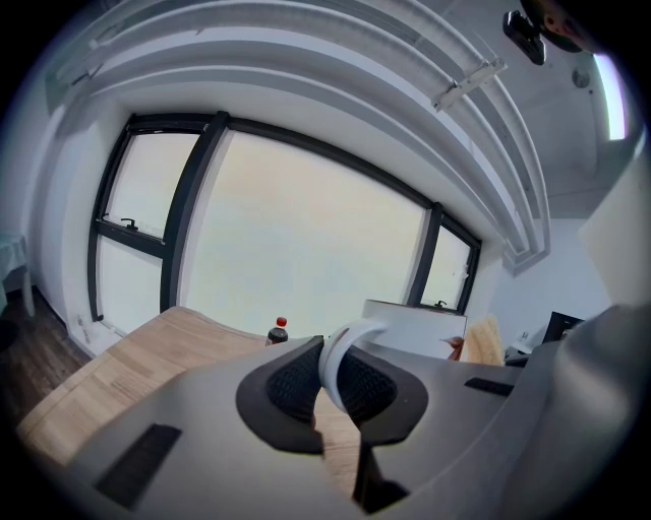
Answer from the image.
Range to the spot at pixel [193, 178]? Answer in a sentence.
The spot at pixel [193, 178] lies at roughly 627 millimeters from the camera.
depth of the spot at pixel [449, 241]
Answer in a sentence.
The camera sees the spot at pixel [449, 241] at a depth of 1201 millimeters.
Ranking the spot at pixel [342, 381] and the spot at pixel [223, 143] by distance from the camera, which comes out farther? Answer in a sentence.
Ranking the spot at pixel [342, 381] and the spot at pixel [223, 143] by depth, the farther comes out as the spot at pixel [223, 143].
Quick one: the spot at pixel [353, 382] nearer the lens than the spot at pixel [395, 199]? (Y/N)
Y
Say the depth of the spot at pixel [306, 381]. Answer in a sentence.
The spot at pixel [306, 381] is at a depth of 81 millimeters.
